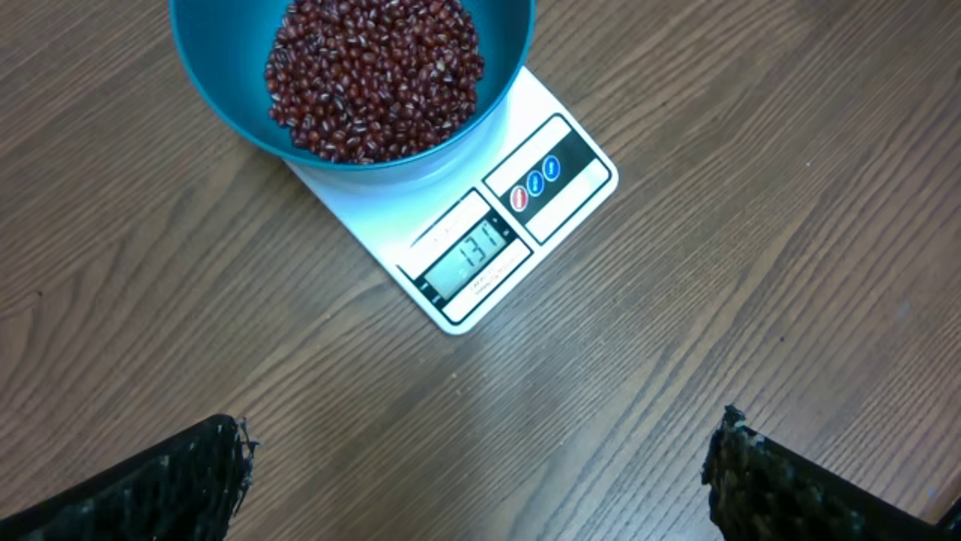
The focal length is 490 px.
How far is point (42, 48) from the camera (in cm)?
31.4
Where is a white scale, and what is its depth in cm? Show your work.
Location: (458, 217)
Edges: (372, 253), (547, 89)
Apparent size = sqrt((547 - 372)^2 + (253 - 89)^2) = 240 px
True size ≈ 15.2 cm
Distance = focal length * true size / apparent size = 490 * 15.2 / 240 = 31.0 cm
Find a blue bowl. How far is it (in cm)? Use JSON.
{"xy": [225, 29], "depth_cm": 24.8}
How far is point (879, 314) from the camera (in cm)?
33.2
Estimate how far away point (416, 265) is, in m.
0.294
